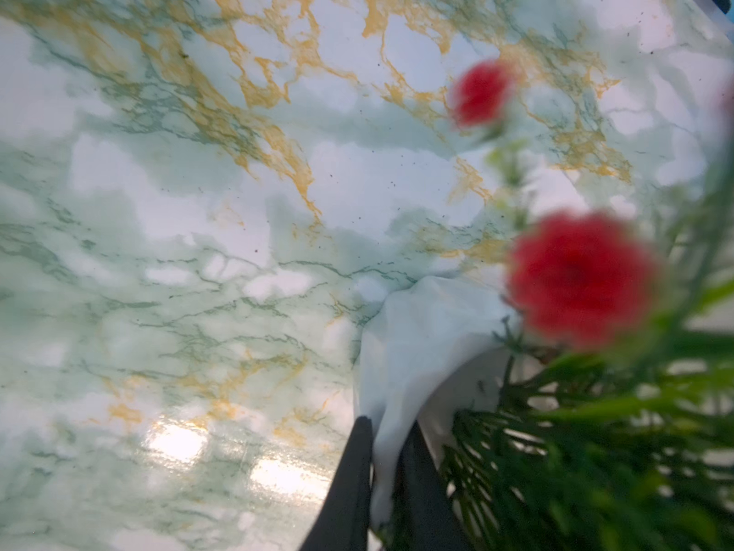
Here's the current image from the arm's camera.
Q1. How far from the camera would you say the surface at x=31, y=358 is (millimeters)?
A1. The surface at x=31, y=358 sits about 133mm away.

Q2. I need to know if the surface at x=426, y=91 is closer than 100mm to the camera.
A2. no

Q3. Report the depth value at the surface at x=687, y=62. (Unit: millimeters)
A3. Depth: 177mm.

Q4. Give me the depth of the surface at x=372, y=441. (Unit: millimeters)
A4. That's 86mm.

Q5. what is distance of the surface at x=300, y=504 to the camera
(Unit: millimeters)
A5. Its depth is about 164mm.

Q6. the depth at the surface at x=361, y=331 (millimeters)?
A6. 157mm, roughly.

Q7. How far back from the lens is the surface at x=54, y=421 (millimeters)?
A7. Approximately 138mm.

